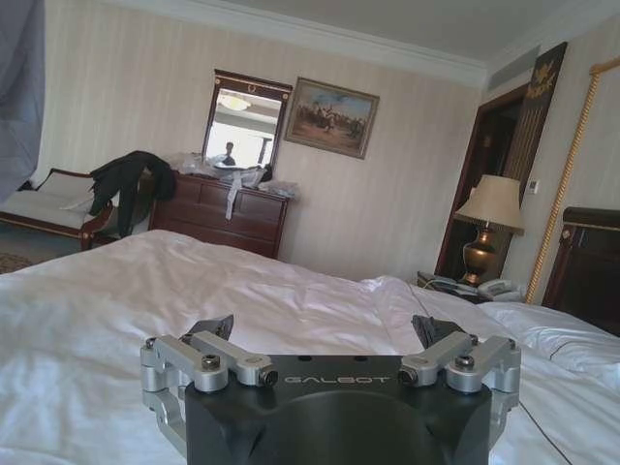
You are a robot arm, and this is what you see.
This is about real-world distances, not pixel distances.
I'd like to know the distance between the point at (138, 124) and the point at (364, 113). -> 7.3 feet
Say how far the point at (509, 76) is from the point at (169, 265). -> 10.4 feet
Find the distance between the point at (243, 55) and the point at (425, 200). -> 7.4 feet
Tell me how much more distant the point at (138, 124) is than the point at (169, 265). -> 7.7 feet
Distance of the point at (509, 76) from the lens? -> 10.3 feet
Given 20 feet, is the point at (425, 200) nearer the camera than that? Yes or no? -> yes
